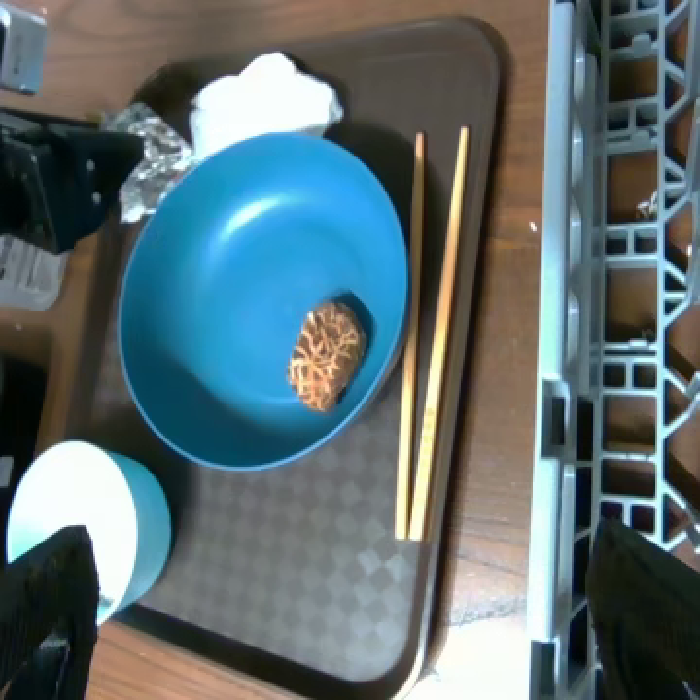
Input: Test: the brown food scrap at (x=329, y=347) width greater than 61 millimetres? Return a boolean.
Output: false
Input: How long is the brown food scrap at (x=329, y=347) in reality?
Output: 63 millimetres
Input: How far do you reckon the black tray at (x=290, y=594) is from the brown food scrap at (x=329, y=347)?
Output: 152 millimetres
